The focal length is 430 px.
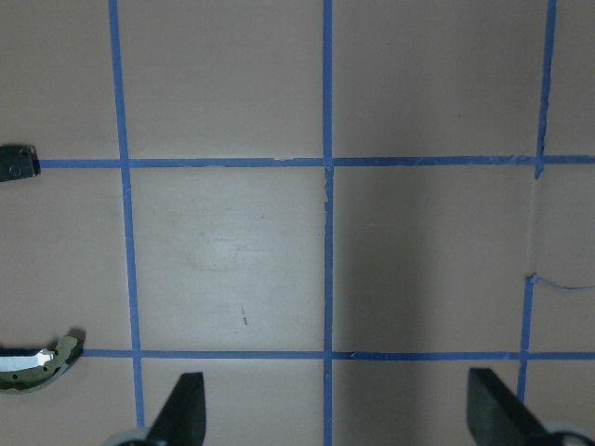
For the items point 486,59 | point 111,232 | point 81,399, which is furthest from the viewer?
point 81,399

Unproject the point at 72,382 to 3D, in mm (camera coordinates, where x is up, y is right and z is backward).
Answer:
(-203, -292, -553)

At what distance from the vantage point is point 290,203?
510 millimetres

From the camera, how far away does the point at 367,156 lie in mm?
499

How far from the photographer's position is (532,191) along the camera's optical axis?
50.0cm

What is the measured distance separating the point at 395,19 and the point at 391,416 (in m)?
0.477

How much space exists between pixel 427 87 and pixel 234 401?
0.448 meters

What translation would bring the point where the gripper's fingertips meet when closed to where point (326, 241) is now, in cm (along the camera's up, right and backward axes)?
(3.8, 2.0, -35.6)

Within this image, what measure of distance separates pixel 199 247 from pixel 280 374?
0.622ft

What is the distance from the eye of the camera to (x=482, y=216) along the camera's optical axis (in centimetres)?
50.6

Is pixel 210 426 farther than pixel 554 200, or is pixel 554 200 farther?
pixel 210 426

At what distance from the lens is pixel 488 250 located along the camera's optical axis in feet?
1.679

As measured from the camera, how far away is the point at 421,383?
540 millimetres

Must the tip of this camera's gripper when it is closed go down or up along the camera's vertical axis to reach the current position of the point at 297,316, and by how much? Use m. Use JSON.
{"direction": "down", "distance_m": 0.056}

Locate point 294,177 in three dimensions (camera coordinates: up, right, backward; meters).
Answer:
(0.056, -0.007, -0.505)

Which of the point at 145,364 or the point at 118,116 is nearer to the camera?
the point at 118,116

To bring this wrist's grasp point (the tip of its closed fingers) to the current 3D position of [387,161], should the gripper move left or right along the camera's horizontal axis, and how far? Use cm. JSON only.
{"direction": "right", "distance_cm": 8.9}

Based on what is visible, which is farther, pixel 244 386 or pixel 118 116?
pixel 244 386

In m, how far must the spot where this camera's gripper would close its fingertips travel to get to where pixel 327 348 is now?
0.389

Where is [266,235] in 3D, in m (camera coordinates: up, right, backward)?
(-0.013, -0.040, -0.517)

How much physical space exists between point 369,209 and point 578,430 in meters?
0.392

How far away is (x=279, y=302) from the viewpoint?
52.9 centimetres

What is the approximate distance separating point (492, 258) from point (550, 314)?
0.102 metres

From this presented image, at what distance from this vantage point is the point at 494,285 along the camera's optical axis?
1.700ft

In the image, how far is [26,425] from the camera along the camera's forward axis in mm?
564

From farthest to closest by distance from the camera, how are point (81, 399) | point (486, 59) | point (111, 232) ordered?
1. point (81, 399)
2. point (111, 232)
3. point (486, 59)

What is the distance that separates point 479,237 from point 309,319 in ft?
0.741
